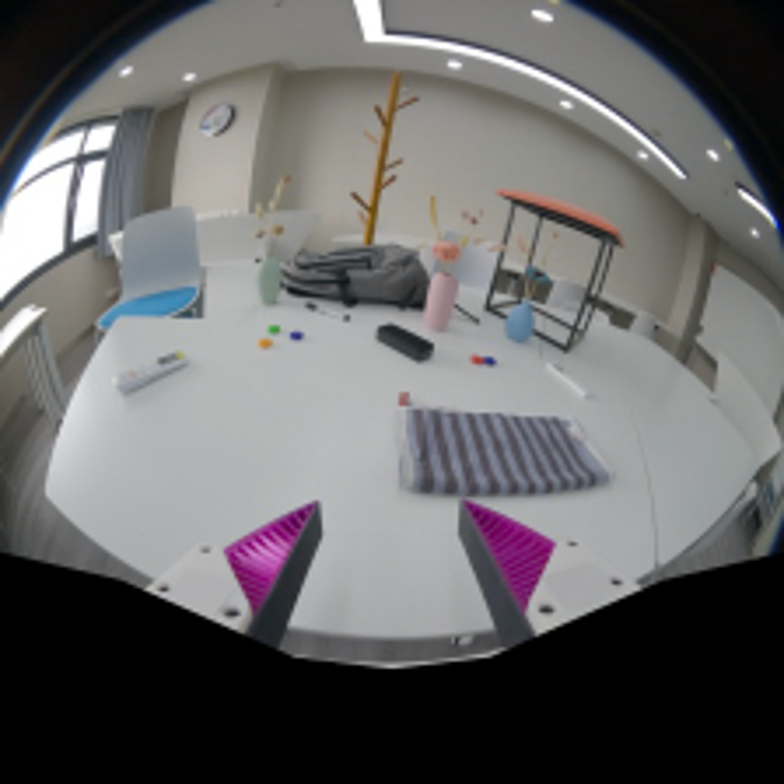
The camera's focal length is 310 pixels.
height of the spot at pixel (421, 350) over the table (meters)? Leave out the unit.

0.027

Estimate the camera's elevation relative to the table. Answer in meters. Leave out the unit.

0.299

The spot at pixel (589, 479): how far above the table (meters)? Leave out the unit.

0.021

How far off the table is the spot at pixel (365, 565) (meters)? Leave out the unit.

0.000

